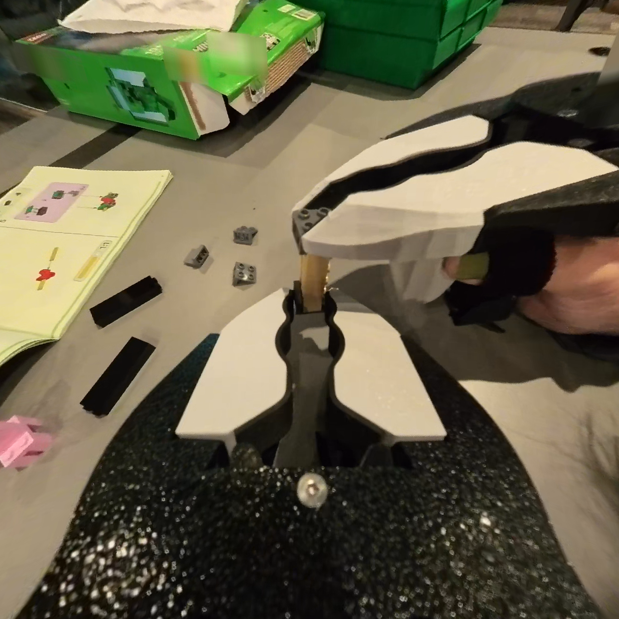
Prompt: Please tell me the depth of pixel (x=32, y=564) as seen from the camera. Answer in centimetres. Digits only.
Response: 12.9

Prompt: Tell me the distance between pixel (x=32, y=564) and pixel (x=309, y=46). Answer in centimetres. Digits only.
Response: 52.1

Prompt: What is the depth value of pixel (x=202, y=277)? Answer in centimetres. Digits only.
Response: 21.5

Prompt: What's the range from the camera to pixel (x=46, y=205)? Answer in centimetres. Digits only.
Response: 27.4

Prompt: How much further from the camera does pixel (x=306, y=354) appear to be than pixel (x=456, y=187)? Answer in centimetres. Digits only.
Response: 9.4

